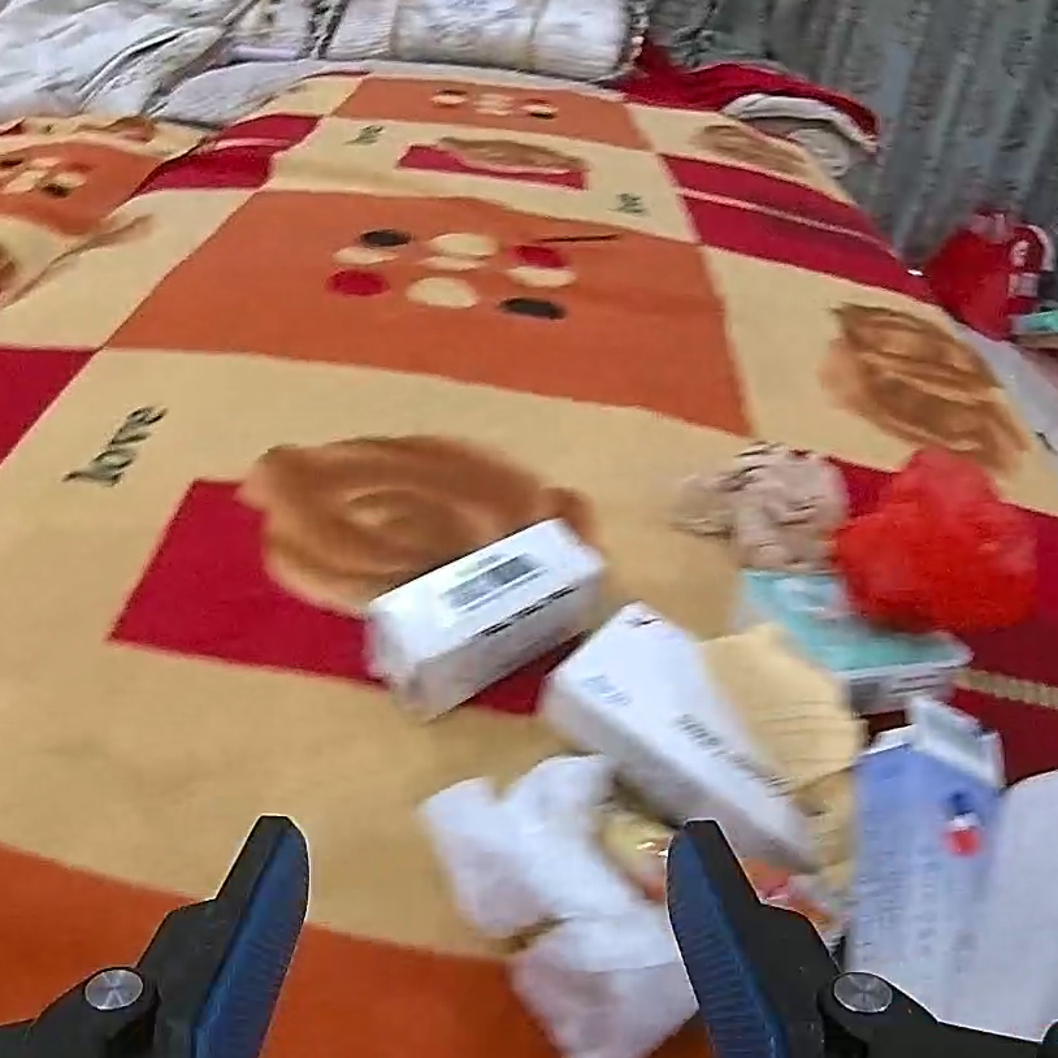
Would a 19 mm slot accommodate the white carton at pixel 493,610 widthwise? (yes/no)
No
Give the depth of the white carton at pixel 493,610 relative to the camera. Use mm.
235
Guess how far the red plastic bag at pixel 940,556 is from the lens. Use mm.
197
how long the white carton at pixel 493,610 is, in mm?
79
